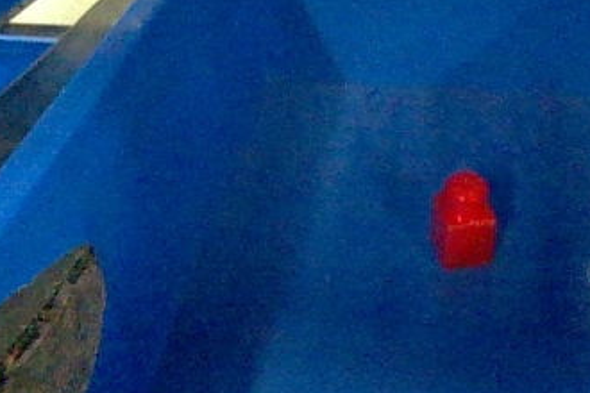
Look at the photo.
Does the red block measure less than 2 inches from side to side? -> Yes.
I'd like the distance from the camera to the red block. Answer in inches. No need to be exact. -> 17
